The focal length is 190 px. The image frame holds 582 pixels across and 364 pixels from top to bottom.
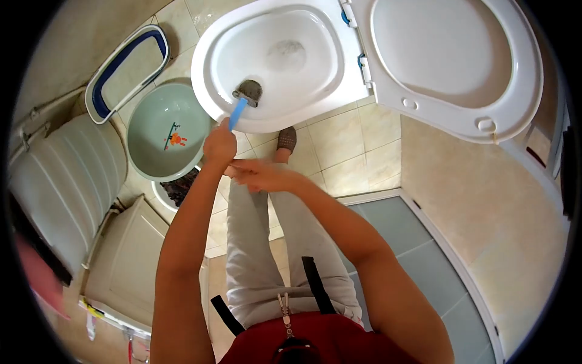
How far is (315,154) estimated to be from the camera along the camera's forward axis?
103.7 centimetres

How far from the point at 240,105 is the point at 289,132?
45.2 cm

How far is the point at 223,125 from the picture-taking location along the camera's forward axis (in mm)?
398

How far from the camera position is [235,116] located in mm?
463

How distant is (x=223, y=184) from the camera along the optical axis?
1.02 m

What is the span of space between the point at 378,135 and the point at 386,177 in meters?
0.36

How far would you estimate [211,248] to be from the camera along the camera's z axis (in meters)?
1.26

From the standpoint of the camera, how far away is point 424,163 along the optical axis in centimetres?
95.5

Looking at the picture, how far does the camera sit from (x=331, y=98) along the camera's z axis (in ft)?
1.56

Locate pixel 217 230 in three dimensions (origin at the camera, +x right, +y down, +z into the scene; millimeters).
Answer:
(-527, 417, 1206)

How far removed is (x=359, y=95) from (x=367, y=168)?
767 millimetres

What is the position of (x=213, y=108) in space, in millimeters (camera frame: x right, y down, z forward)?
(-202, -165, 431)

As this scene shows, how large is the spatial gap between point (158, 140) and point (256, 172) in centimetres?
68.7

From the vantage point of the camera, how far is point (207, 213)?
0.31m

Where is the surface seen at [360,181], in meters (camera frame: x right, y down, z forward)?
(0.467, 0.061, 1.198)

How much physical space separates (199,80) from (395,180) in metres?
1.41

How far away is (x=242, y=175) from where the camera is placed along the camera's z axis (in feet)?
1.21

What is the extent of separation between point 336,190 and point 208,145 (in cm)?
97.3
